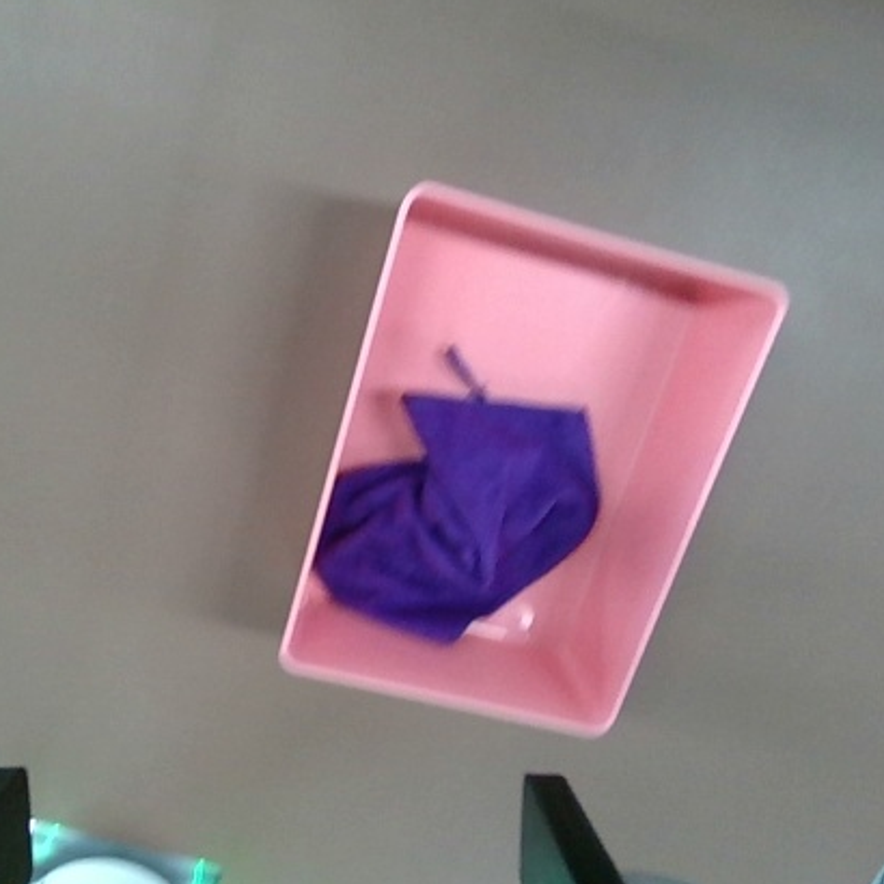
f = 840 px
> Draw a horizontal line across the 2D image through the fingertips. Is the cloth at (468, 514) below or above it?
In the 2D image, the cloth at (468, 514) is above the fingertips.
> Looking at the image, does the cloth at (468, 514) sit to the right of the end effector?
yes
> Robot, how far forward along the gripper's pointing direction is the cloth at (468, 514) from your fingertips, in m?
Looks like 0.409 meters.
